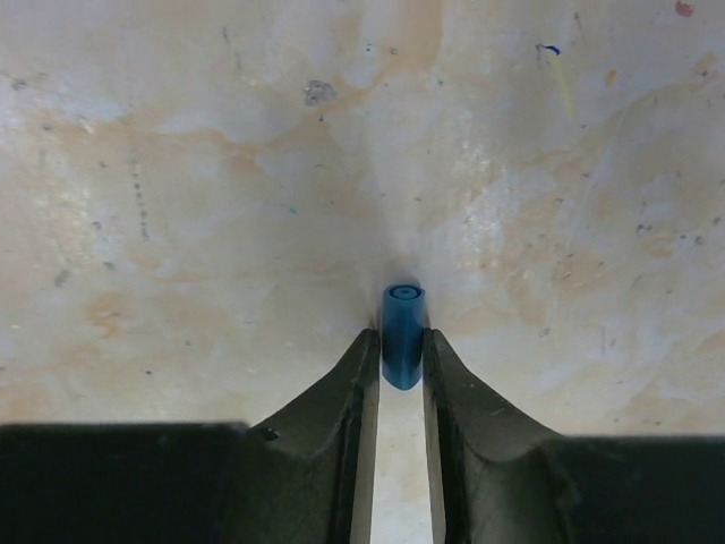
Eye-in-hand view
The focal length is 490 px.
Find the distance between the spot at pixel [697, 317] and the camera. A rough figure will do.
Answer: Maybe 0.16 m.
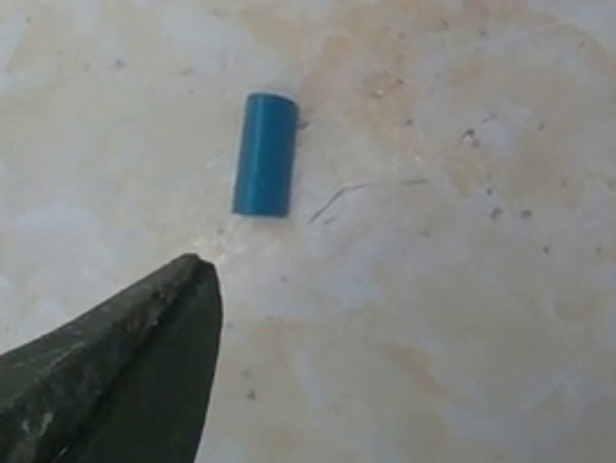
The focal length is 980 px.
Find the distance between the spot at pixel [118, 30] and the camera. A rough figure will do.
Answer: Maybe 0.26 m.
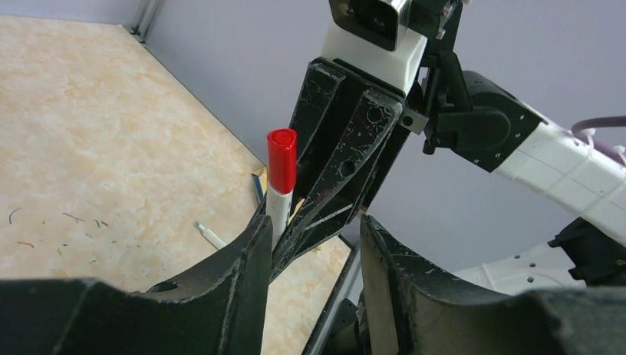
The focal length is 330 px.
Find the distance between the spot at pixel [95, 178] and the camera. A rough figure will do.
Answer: Maybe 0.44 m.
